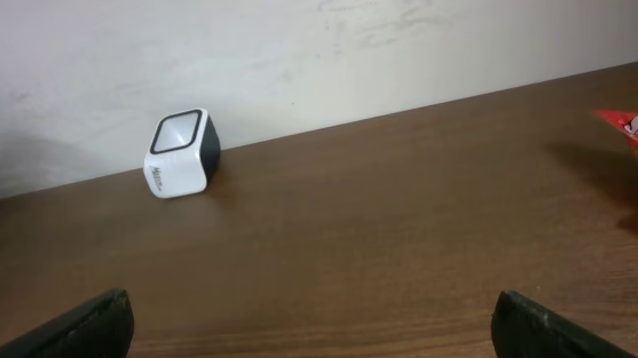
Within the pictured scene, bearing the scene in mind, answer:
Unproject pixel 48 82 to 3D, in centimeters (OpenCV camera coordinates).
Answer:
(-45.3, -16.1, 60.4)

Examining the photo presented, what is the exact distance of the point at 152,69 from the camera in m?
0.59

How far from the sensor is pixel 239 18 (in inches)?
21.63

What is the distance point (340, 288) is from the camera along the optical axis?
326 millimetres

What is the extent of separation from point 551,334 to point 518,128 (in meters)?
0.47

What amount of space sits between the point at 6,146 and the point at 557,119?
0.91 m

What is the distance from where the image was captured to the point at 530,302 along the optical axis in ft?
0.28

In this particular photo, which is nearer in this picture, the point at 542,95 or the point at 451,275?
the point at 451,275

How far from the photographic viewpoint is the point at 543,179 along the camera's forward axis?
38.7cm

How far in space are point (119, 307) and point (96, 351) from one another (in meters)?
0.01

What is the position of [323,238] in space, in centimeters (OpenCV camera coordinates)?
(0.4, 6.2, 38.9)

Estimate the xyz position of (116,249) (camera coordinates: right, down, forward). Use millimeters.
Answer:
(-258, 90, 465)

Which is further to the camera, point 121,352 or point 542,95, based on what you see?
point 542,95

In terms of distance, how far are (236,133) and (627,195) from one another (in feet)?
1.74

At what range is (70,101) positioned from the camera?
619mm

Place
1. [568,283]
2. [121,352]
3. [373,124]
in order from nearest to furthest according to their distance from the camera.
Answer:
1. [121,352]
2. [568,283]
3. [373,124]

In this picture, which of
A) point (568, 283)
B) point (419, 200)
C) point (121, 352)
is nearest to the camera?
point (121, 352)

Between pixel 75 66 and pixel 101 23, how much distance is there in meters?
0.09

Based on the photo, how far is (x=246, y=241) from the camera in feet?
1.36

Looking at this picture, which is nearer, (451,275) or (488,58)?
(451,275)

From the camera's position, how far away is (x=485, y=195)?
15.21 inches

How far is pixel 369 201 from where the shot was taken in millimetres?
424

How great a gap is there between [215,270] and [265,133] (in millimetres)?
310
